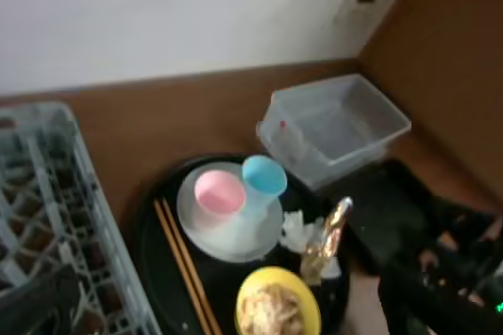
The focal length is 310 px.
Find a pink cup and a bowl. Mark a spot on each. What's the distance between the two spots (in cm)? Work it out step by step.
Pink cup: pixel (218, 185), depth ≈ 46.0 cm
Bowl: pixel (271, 275), depth ≈ 45.6 cm
Offset across the image ≈ 15.5 cm
Depth offset = 46.0 − 45.6 = 0.4 cm
Distance = √(offset across the image² + depth offset²) = √(15.5² + 0.4²) = 15.5 cm
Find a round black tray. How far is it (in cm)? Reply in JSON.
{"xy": [223, 275], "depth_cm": 47.1}
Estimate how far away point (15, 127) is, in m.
0.437
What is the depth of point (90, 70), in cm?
59.2
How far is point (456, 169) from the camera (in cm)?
84.1
